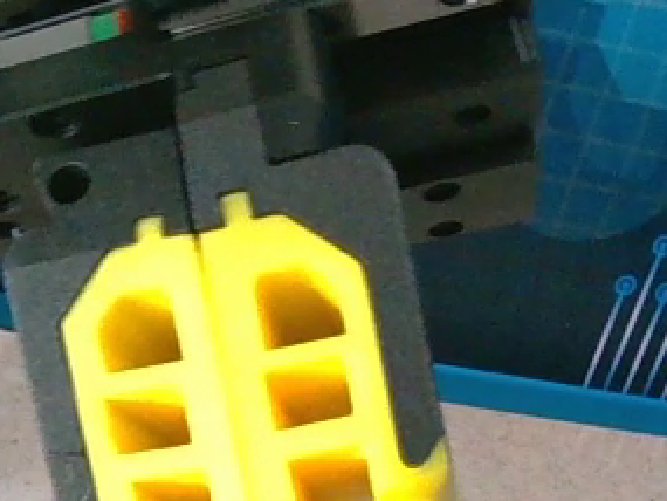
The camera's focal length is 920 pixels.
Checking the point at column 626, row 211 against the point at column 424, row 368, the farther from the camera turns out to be the point at column 626, row 211.
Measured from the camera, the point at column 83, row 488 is 5 in away.
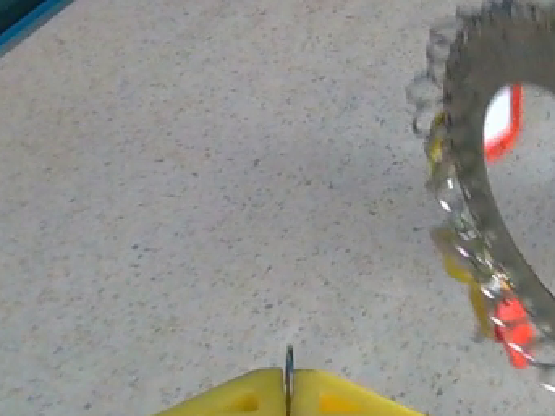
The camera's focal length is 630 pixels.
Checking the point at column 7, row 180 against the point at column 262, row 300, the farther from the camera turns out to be the point at column 7, row 180.
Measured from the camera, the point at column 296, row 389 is 3 in away.
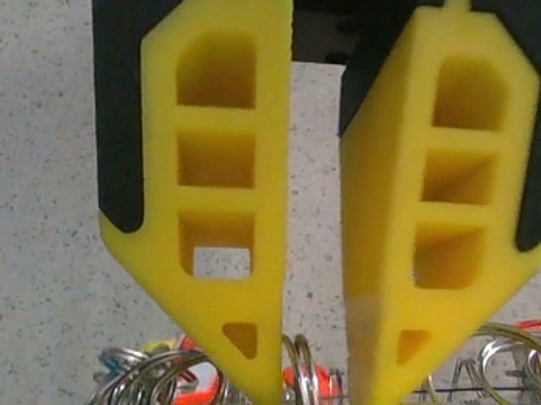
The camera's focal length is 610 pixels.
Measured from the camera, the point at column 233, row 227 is 4 in away.
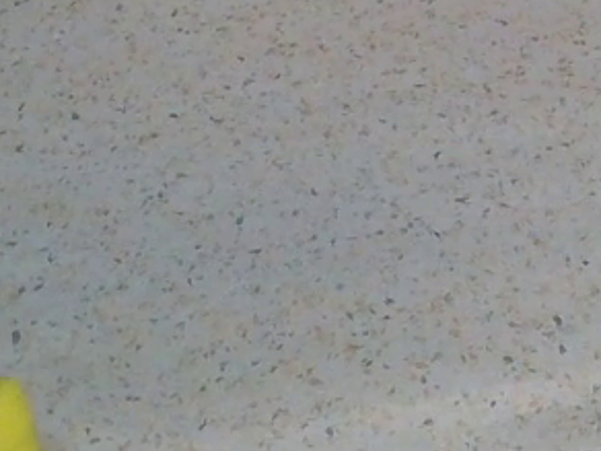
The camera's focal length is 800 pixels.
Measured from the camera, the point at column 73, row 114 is 15 in away.
